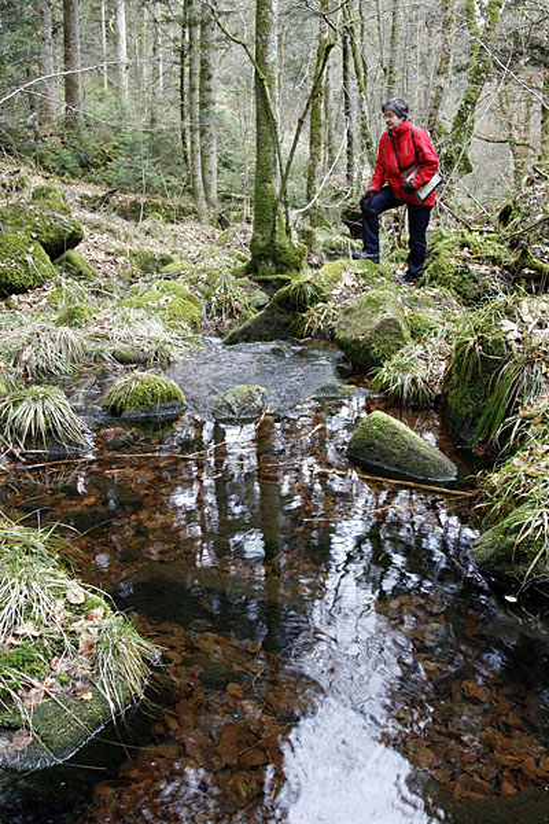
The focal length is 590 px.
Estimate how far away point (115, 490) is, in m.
4.629
